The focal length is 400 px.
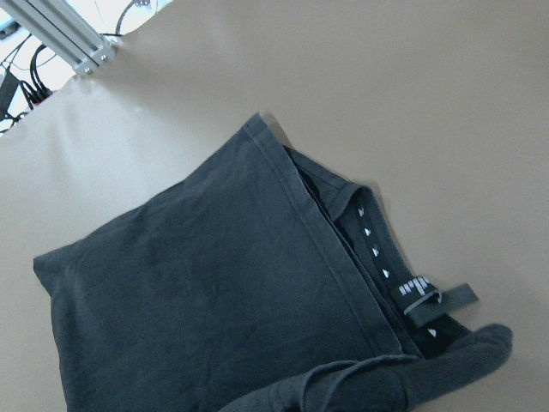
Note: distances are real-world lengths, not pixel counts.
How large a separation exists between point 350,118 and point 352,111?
10 mm

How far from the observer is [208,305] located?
1.334 feet

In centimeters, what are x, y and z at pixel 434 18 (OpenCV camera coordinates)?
(18.3, -21.5, 45.6)

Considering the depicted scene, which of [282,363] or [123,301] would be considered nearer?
[282,363]

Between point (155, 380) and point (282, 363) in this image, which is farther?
point (155, 380)

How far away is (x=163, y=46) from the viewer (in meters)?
0.64

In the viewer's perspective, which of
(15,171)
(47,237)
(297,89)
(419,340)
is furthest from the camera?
(15,171)

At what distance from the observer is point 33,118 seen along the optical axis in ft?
2.36

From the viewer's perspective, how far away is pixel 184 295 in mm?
422

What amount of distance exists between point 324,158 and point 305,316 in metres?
0.17

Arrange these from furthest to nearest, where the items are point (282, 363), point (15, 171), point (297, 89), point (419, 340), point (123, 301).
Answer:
point (15, 171)
point (297, 89)
point (123, 301)
point (282, 363)
point (419, 340)

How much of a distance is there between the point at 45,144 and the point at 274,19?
0.43m

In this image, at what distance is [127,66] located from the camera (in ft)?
2.18

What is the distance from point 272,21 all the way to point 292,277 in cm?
38.3

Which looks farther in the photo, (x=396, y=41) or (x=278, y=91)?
(x=278, y=91)

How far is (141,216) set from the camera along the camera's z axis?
0.50 m

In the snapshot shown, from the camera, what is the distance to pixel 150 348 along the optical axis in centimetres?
41.0

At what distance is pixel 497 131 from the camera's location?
1.216 ft

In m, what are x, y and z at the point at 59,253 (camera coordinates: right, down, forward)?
(-0.295, 0.067, 0.542)

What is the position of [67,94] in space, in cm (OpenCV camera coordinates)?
(-36.7, -19.4, 69.8)

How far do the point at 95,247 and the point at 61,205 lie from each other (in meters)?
0.12

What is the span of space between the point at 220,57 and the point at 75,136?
0.26 metres

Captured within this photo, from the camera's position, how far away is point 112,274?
476 millimetres
